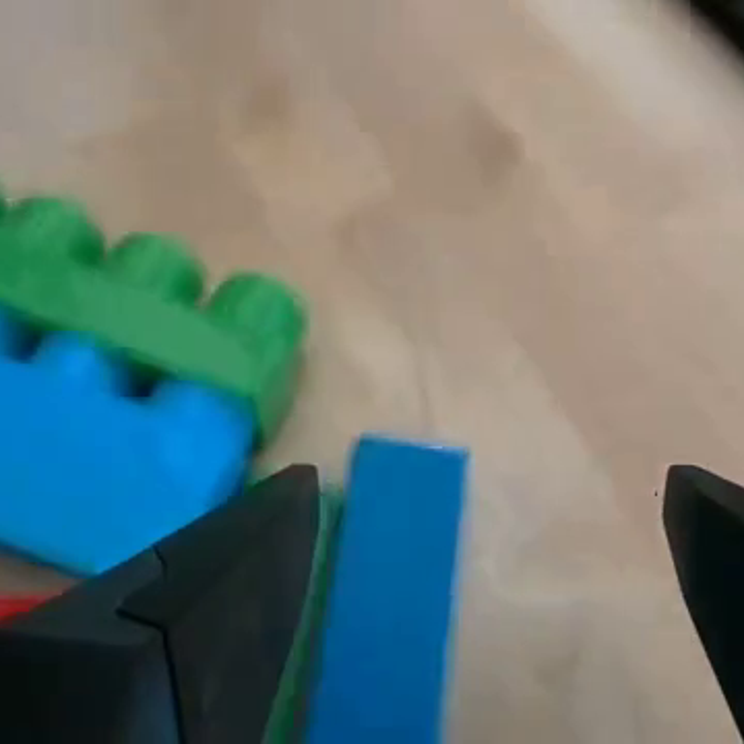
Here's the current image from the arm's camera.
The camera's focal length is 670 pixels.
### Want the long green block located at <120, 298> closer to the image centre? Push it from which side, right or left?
Left.

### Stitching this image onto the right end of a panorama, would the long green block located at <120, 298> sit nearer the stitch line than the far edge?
Yes.

